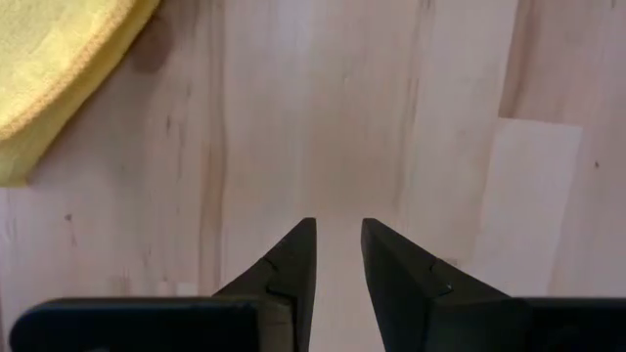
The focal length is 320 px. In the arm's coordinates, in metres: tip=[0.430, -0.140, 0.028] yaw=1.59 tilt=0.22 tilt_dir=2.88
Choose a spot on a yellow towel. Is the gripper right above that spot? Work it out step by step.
Yellow towel: at (66, 37)
Spot straight below the gripper: (331, 207)
Error right in the image ≈ -0.108 m
Error up in the image ≈ 0.073 m
Image right, in the arm's axes = (cos(yaw), sin(yaw)) = (cos(1.59), sin(1.59)) = (-0.019, 1.000)
Image up, in the arm's axes = (-sin(yaw), cos(yaw)) = (-1.000, -0.019)
Move = error right × image right + error up × image up = -0.108 × (-0.019, 1.000) + 0.073 × (-1.000, -0.019) = (-0.071, -0.109) m
New position = tip + move = (0.430, -0.140) + (-0.071, -0.109) = (0.359, -0.249) m
Length of the move = √((-0.071)² + (-0.109)²) = 0.130 m
Lined up (within 0.02 m)? 0.130 ≥ 0.02, so no
